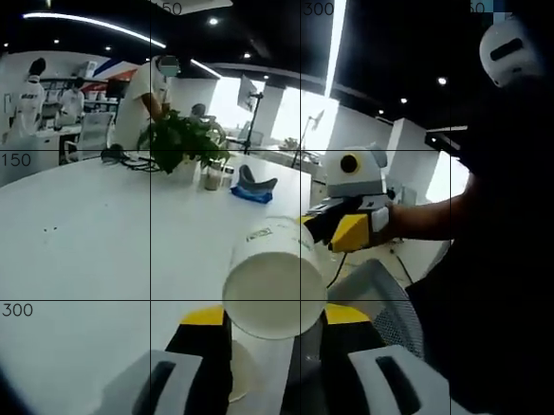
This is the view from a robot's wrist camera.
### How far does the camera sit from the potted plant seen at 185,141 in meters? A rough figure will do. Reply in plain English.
The potted plant seen at 185,141 sits about 0.66 m away.

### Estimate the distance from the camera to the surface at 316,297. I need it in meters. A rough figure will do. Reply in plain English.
It's roughly 0.08 m from the lens.

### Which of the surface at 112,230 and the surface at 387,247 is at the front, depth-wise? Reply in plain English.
The surface at 112,230, by the look of it.

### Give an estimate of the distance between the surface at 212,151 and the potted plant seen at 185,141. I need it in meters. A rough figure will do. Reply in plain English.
That's roughly 0.12 m.

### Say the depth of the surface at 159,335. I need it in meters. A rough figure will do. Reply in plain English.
It's roughly 0.21 m from the lens.

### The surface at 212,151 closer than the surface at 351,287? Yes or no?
no

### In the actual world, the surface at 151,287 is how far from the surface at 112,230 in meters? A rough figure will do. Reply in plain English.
About 0.22 m apart.

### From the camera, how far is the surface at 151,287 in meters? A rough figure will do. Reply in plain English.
Around 0.28 m.

